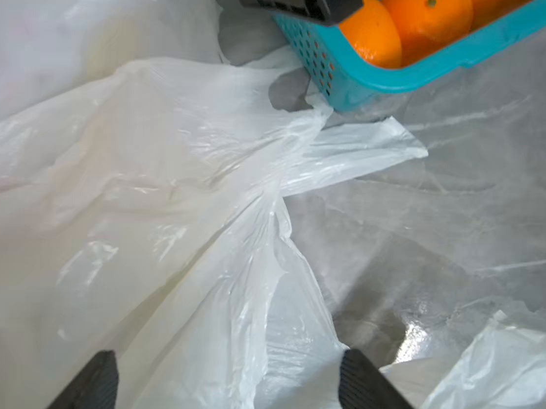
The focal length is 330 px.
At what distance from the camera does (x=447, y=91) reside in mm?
312

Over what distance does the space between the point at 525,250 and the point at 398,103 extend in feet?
0.477

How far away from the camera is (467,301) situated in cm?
27.6

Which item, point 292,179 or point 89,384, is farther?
point 292,179

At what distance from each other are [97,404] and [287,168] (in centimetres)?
20.8

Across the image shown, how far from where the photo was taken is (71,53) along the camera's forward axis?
0.890ft

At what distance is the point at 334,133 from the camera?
28.1 centimetres

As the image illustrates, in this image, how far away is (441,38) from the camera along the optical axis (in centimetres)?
25.5

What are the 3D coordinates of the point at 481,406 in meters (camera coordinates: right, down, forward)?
(0.097, 0.089, 0.179)

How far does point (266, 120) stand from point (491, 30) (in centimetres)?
15.0

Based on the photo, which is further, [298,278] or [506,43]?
[298,278]

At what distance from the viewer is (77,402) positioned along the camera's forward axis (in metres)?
0.070

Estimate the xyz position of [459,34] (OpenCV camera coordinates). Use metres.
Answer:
(0.135, -0.119, 0.259)

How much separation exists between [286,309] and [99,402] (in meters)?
0.185

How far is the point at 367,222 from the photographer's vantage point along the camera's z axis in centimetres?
28.3

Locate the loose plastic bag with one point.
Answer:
[90, 200]

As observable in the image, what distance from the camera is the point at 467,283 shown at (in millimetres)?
280
